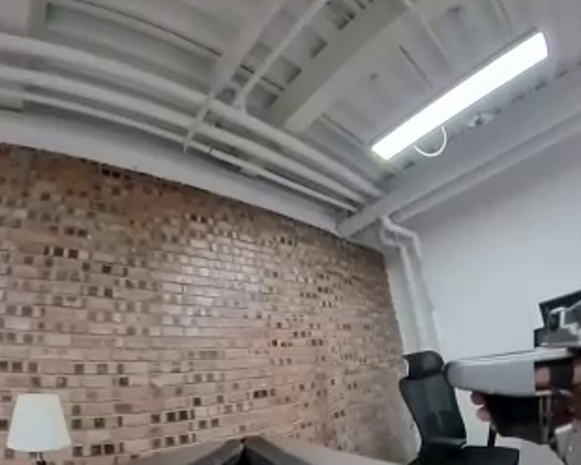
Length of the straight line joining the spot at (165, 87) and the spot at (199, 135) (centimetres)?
48.6
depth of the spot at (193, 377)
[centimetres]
116.1
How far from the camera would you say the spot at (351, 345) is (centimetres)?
209.4
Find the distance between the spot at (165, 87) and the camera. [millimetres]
1264
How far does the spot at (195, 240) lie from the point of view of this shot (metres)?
1.546
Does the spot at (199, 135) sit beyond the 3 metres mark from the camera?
no
